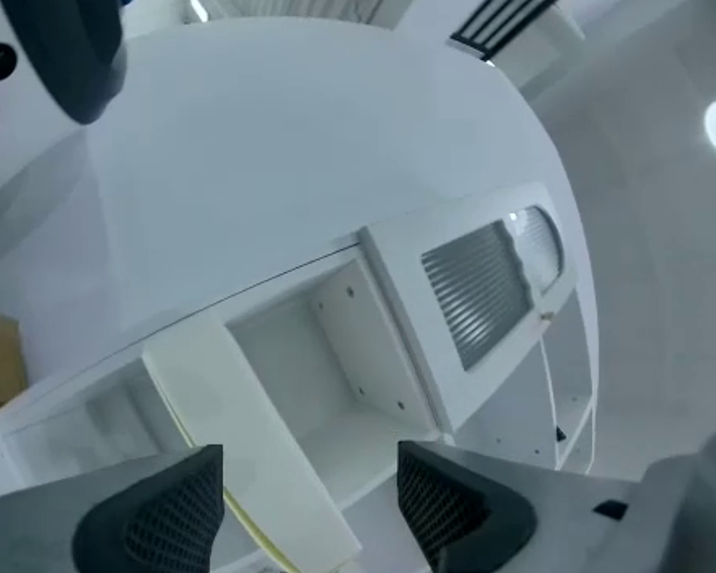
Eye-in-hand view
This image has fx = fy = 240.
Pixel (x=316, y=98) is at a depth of 66.2cm.
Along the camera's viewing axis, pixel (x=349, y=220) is 58.5cm out.
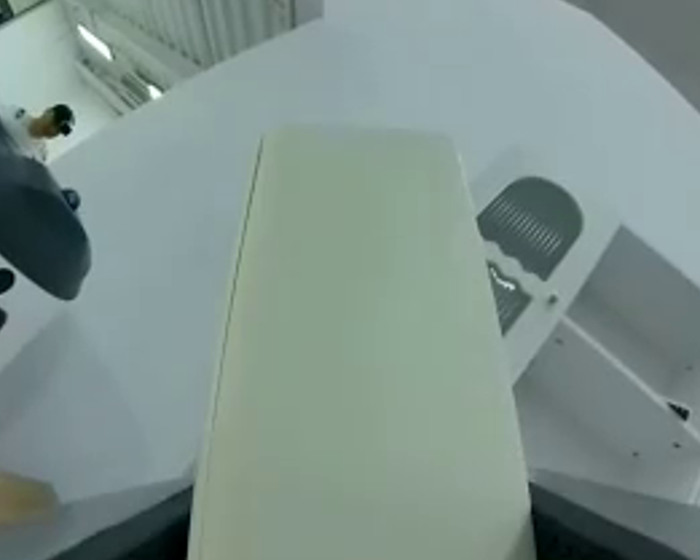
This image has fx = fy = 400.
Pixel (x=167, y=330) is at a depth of 86.9cm.
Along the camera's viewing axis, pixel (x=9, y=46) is 375.6cm out.
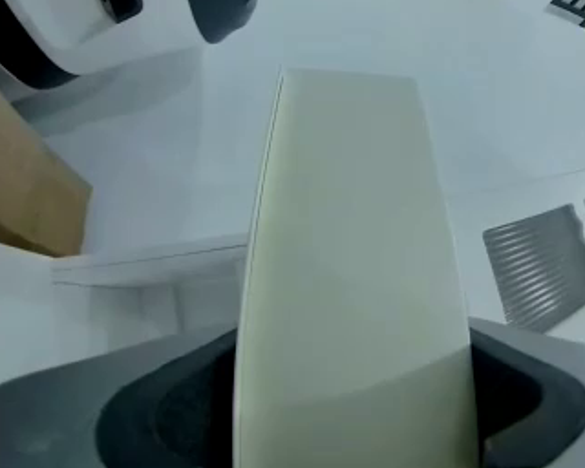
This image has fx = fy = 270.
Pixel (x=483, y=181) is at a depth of 60.8cm.
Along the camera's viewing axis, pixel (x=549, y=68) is 76.4cm out.
